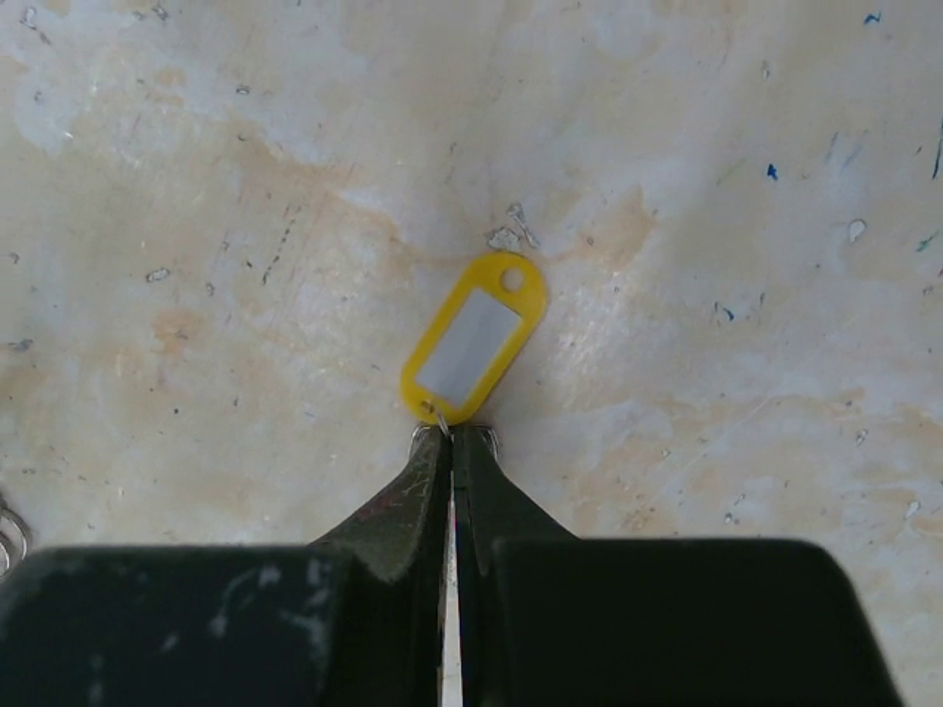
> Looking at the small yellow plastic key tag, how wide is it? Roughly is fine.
Around 22mm
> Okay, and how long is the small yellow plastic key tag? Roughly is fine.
Around 50mm
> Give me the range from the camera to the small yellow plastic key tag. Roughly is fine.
Around 144mm
